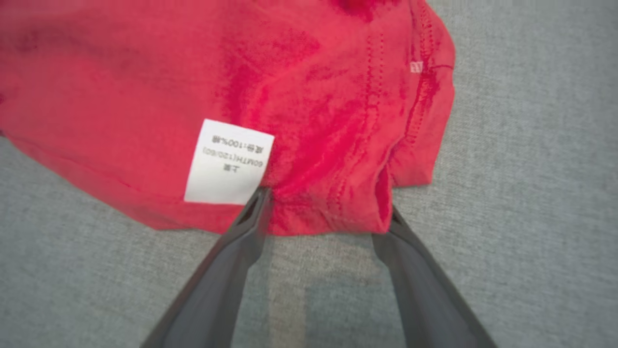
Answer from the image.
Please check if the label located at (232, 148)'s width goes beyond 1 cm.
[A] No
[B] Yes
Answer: B
